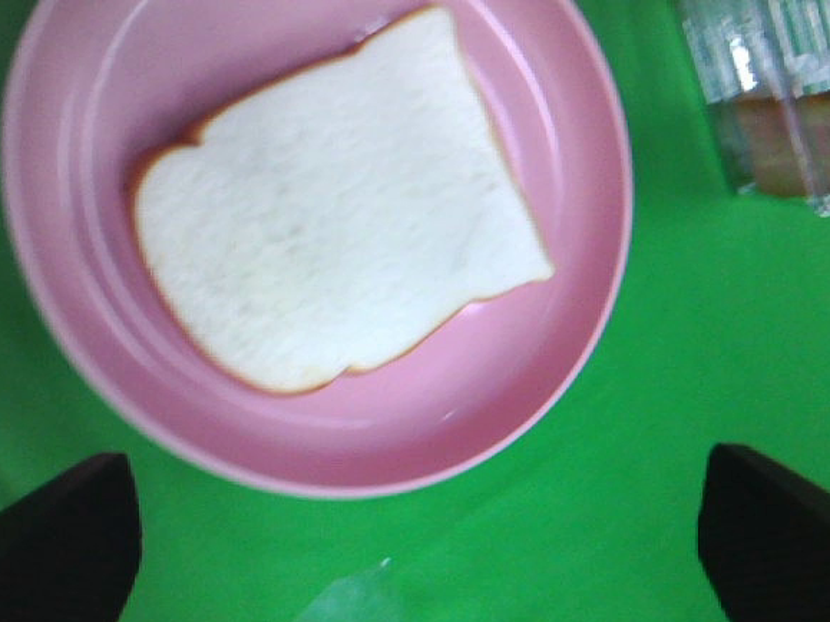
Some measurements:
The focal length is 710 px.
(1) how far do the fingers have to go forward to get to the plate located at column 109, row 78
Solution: About 4.8 in.
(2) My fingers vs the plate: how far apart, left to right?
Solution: My estimate is 3.6 in left.
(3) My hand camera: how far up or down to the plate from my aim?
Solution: Nudge it 2.5 in up.
